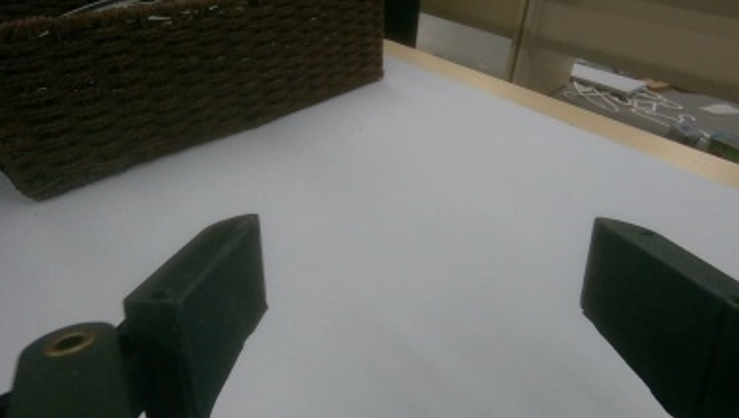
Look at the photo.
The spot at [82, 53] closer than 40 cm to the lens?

yes

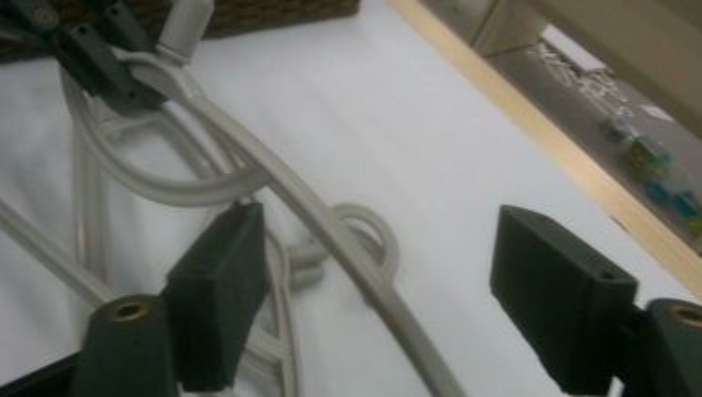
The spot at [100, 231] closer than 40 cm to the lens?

yes

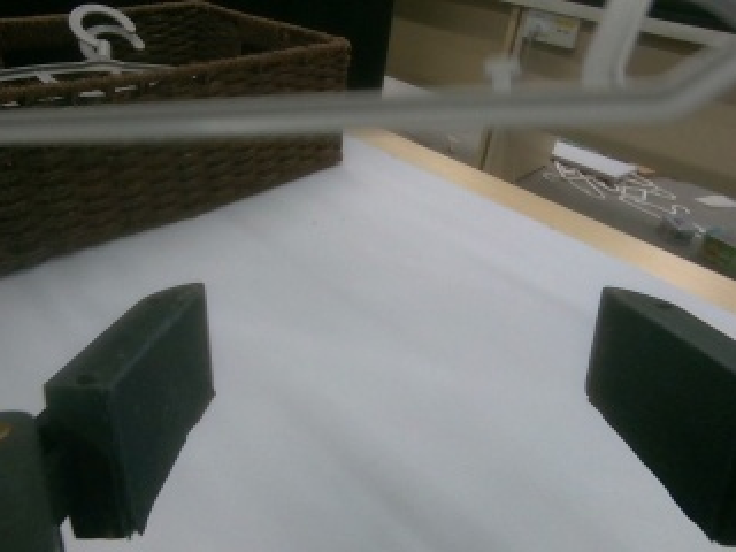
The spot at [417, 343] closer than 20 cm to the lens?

no

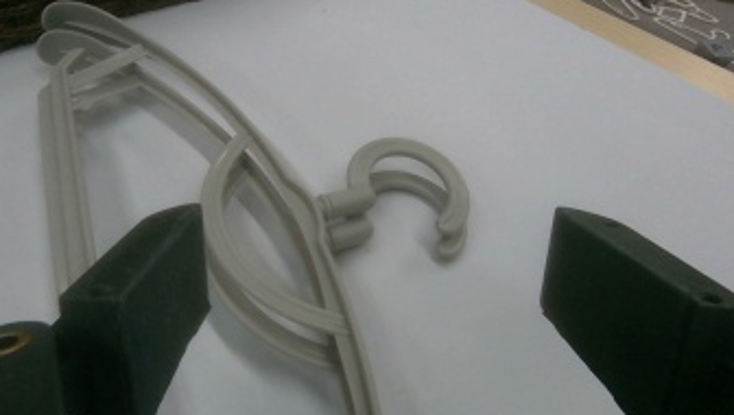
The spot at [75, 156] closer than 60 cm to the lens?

yes

